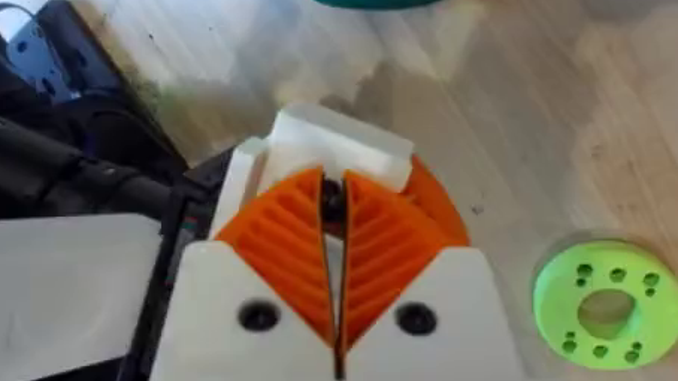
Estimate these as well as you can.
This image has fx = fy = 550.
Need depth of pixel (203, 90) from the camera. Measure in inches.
16 inches
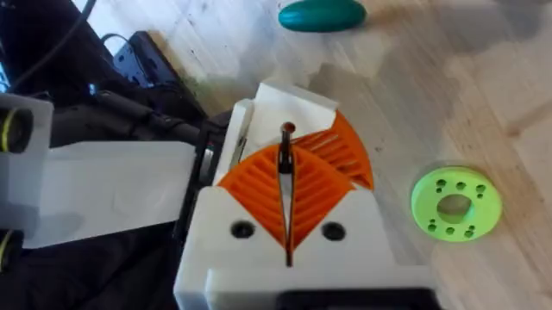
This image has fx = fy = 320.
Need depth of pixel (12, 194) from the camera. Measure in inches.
6 inches
